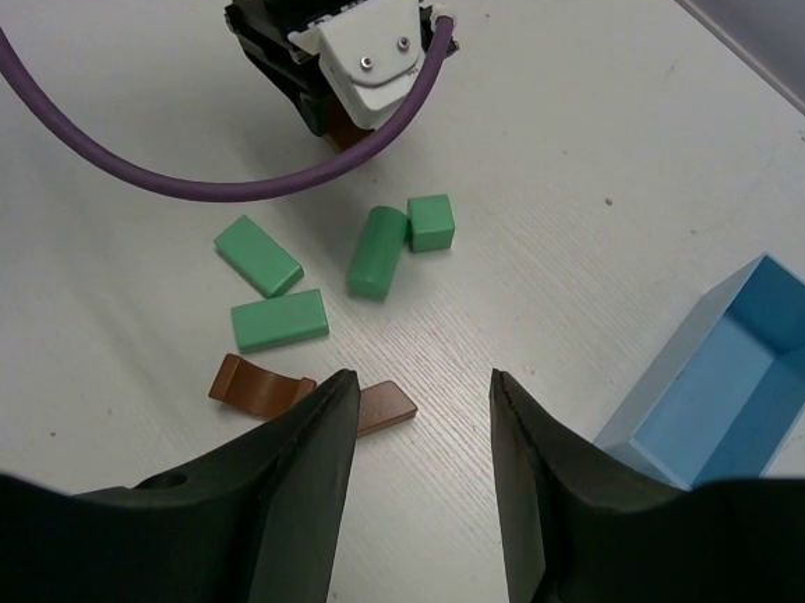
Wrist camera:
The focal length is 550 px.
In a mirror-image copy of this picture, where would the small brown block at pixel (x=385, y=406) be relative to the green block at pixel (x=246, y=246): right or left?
Left.
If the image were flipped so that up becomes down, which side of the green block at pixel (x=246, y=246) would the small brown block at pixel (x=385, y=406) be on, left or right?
Right.
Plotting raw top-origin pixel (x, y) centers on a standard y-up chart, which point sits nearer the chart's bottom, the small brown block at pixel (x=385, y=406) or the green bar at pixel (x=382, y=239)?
The green bar.
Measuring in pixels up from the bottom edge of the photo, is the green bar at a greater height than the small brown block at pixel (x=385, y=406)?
Yes.
